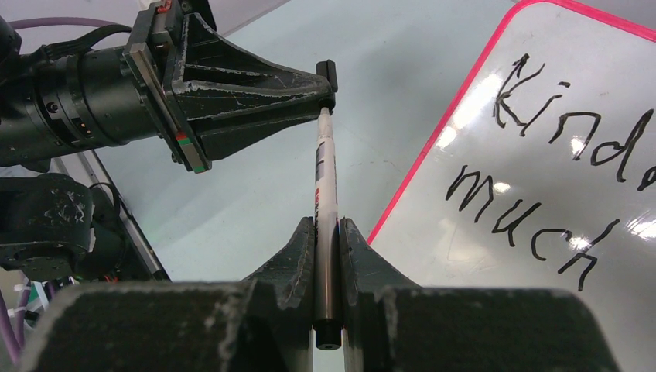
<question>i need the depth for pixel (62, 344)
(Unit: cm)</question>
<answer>3.1 cm</answer>
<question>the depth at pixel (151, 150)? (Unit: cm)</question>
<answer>48.5 cm</answer>
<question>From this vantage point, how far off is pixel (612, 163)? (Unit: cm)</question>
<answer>23.6 cm</answer>
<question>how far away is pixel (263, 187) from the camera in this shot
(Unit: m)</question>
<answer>0.449 m</answer>
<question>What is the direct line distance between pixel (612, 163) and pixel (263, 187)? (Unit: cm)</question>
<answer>36.3 cm</answer>
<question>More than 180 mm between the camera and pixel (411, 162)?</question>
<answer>yes</answer>
